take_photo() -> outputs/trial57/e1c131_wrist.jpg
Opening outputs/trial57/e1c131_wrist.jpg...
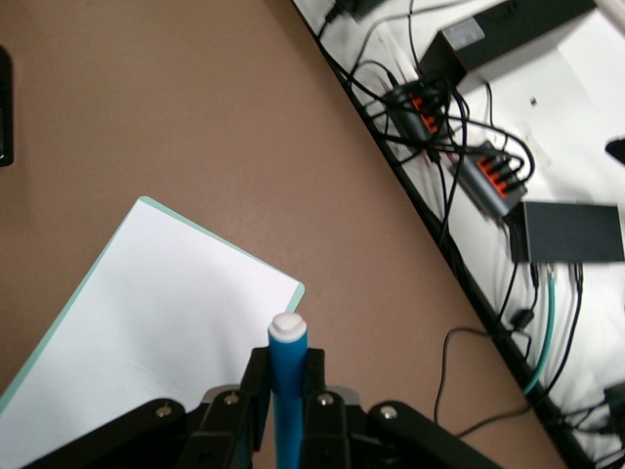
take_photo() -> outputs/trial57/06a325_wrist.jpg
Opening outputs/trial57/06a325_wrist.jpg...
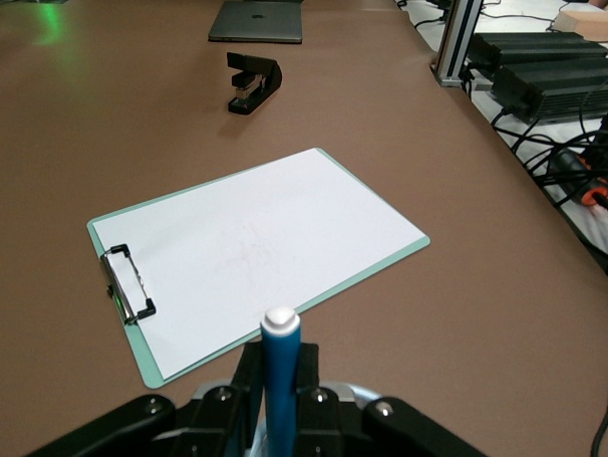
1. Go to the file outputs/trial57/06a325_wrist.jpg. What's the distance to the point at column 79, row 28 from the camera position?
Around 35 inches
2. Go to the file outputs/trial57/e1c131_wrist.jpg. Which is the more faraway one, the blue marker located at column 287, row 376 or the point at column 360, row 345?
The point at column 360, row 345
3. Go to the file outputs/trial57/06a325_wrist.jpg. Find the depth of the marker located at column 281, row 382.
Around 6 inches
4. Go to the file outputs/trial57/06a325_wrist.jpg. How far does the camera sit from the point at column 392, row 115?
Around 25 inches
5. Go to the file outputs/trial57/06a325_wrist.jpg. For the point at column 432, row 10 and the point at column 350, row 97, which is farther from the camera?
The point at column 432, row 10
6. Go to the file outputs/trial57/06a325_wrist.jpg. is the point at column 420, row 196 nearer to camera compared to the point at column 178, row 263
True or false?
False
